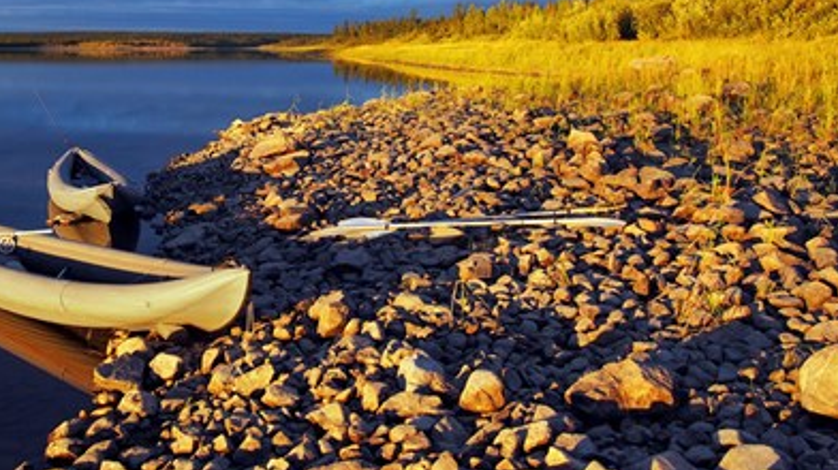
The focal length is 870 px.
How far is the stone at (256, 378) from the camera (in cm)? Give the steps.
Edges: (234, 391), (275, 370)
Real size ≈ 38.3 cm
Size in the image = √((275 − 234)² + (391 − 370)²) = 46 px
Distance = focal length × real size ÷ size in the image = 870 × 38.3 ÷ 46 = 724.4 cm
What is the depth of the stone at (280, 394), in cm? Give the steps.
Edges: (261, 395), (299, 398)
Real size ≈ 30.7 cm
Size in the image = √((299 − 261)² + (398 − 395)²) = 38 px
Distance = focal length × real size ÷ size in the image = 870 × 30.7 ÷ 38 = 702.9 cm
